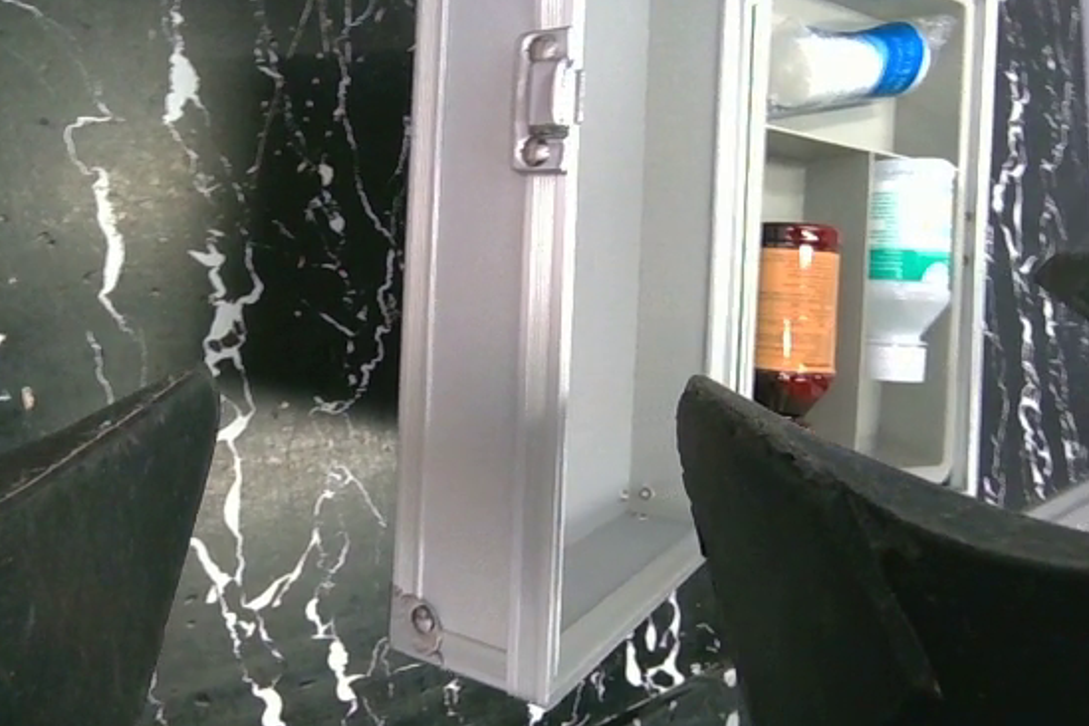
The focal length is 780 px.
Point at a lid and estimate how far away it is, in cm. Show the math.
Position in the image: (891, 362)
Endpoints: (867, 363), (925, 363)
Span in the image = 925 − 867 = 58 px
Actual span ≈ 2.5 cm
Depth = focal length × actual span / span in the image = 780 × 2.5 / 58 = 33.6 cm
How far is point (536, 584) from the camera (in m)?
0.157
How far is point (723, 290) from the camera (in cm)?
28.7
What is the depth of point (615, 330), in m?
0.291
